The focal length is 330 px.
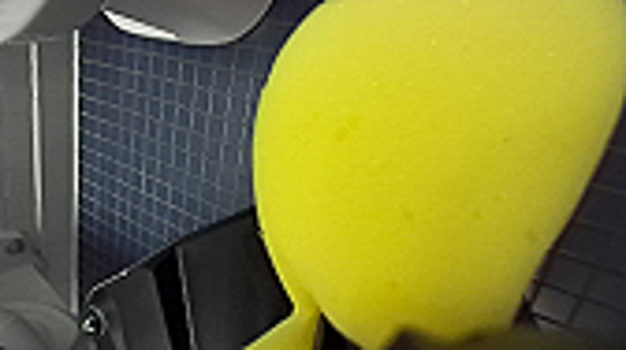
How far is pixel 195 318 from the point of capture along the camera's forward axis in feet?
1.67

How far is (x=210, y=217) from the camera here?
2.689 ft

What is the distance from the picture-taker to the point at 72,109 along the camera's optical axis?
3.237ft

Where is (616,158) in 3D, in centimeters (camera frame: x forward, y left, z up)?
(42.8, -41.5, 2.6)

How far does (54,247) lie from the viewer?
1.04 meters

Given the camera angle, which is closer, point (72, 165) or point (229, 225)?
point (229, 225)

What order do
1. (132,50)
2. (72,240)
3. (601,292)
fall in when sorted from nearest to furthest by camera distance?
(601,292) → (132,50) → (72,240)

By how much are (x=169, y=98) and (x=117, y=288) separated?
46.8 cm

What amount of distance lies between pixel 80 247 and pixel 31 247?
7.09 inches

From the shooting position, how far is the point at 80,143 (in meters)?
1.04

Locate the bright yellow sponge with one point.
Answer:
(419, 169)

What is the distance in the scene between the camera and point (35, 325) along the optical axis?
0.88 m

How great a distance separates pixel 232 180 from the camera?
761mm

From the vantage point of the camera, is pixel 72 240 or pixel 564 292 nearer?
pixel 564 292

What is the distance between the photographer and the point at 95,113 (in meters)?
0.98

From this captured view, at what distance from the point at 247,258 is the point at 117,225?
29.85 inches

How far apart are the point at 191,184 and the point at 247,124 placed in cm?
24.3

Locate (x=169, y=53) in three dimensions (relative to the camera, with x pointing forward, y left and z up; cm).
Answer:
(78.5, 32.6, 30.0)
